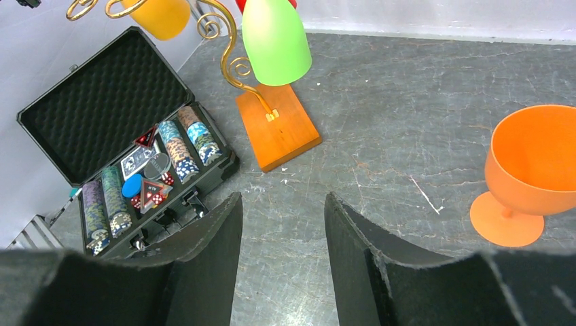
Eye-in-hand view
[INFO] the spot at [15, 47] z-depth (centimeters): 62.4
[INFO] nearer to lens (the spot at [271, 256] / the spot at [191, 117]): spot at [271, 256]
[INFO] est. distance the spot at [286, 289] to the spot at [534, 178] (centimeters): 32.4
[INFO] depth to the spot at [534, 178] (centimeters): 29.8
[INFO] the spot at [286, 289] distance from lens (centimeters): 41.7
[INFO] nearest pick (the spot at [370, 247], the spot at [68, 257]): spot at [68, 257]
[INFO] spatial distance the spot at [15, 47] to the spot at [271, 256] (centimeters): 70.2
